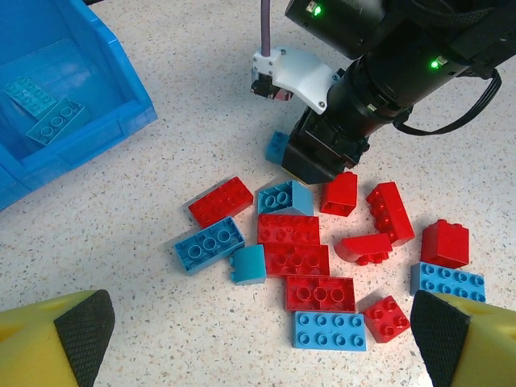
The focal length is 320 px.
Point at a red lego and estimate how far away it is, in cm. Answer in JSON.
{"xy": [231, 197], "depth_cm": 33.2}
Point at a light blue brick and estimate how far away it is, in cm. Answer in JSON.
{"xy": [318, 330], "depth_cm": 28.1}
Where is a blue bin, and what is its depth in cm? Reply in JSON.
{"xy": [56, 44], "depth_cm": 44.0}
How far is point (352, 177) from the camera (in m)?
0.338
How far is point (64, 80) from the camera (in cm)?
41.5
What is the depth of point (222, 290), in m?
0.312
